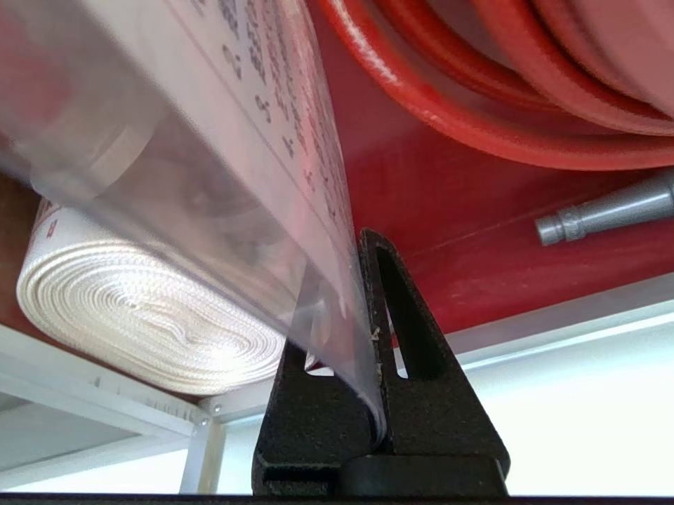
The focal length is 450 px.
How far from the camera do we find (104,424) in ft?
1.62

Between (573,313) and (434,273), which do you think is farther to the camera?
(434,273)

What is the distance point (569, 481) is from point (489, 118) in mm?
278

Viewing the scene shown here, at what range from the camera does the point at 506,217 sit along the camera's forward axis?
520 millimetres

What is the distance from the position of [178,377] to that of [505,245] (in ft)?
1.25

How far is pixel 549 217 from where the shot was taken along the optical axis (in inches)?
16.92

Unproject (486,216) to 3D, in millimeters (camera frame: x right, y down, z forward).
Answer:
(167, -41, 516)

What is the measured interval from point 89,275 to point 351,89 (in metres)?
0.26

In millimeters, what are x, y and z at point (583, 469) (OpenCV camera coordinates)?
(185, 163, 348)

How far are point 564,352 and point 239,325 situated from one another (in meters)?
0.28

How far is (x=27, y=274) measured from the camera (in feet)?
1.06

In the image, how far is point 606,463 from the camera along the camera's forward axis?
34.2cm

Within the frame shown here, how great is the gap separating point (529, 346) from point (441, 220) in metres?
0.17

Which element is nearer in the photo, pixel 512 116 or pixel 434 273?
pixel 512 116

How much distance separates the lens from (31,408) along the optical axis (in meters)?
0.46

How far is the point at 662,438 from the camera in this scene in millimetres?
333

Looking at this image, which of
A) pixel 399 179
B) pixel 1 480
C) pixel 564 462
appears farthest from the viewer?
pixel 1 480

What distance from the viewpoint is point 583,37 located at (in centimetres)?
19.0

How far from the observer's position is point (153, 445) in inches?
21.84

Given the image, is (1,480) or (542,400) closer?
(542,400)

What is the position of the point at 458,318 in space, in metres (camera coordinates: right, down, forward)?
(0.129, 0.070, 0.492)

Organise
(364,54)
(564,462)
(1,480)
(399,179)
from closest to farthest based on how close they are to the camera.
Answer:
(364,54) → (564,462) → (399,179) → (1,480)

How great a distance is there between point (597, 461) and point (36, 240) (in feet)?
1.47
